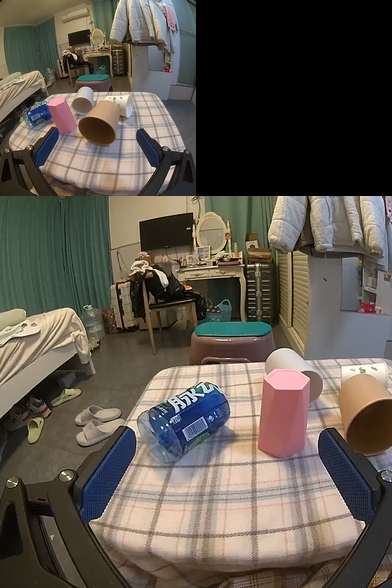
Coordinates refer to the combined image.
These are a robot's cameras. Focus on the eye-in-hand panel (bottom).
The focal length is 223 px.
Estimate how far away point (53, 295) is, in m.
2.496
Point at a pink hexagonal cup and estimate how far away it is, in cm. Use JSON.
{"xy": [281, 413], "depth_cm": 23.3}
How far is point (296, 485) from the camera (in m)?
0.213
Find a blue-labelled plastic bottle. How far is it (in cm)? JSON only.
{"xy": [185, 421], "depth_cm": 24.7}
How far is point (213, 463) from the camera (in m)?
0.254
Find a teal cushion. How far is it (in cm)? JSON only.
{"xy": [234, 329], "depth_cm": 87.3}
